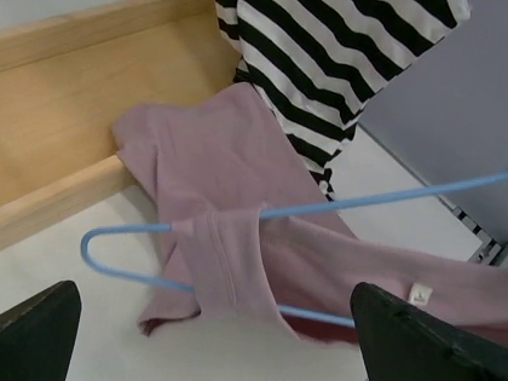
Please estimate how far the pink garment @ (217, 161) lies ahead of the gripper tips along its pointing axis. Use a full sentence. Looking down the gripper's axis, the fingertips are behind the pink garment @ (217, 161) by 334 mm.
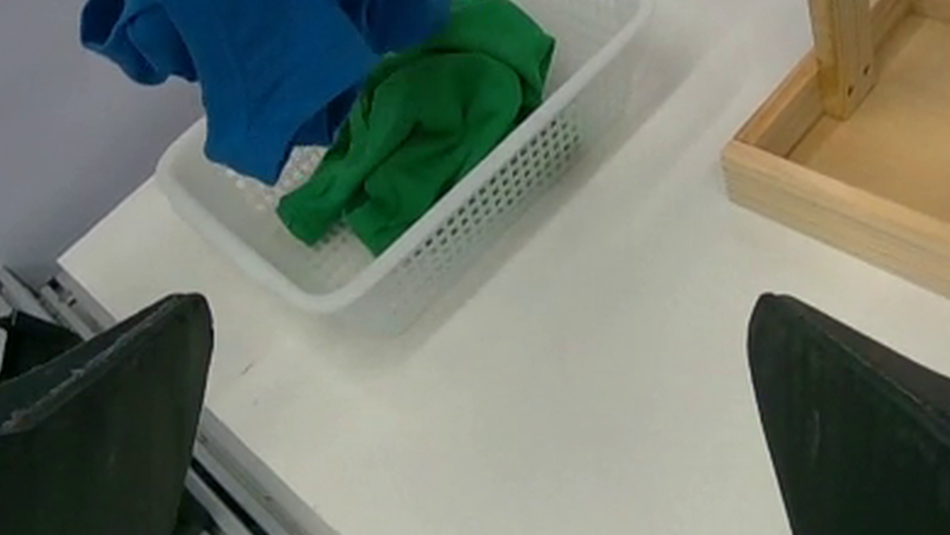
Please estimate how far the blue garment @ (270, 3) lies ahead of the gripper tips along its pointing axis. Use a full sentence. Looking down the gripper's axis, the fingertips are behind the blue garment @ (270, 3) by 340 mm.
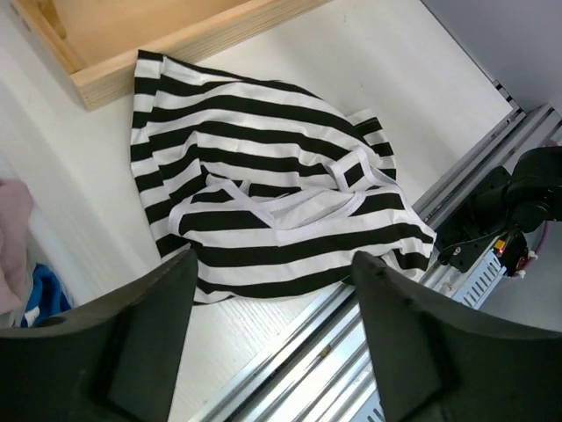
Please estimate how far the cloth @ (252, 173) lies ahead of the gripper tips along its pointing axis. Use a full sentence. Looking down the gripper's axis, the fingertips are behind the cloth @ (252, 173) by 241 mm.
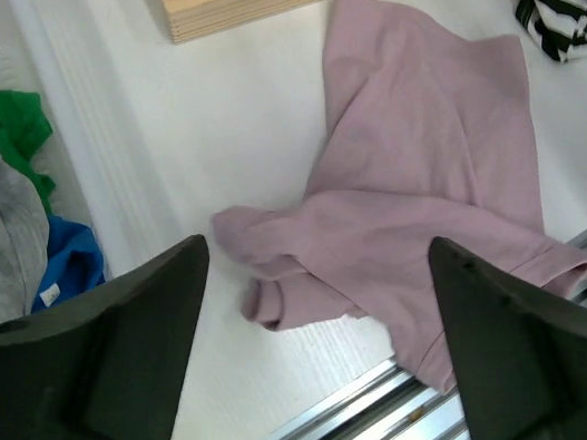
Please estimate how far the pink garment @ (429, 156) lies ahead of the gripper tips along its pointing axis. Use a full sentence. Looking down the gripper's axis, the fingertips are behind the pink garment @ (429, 156) by 226 mm.
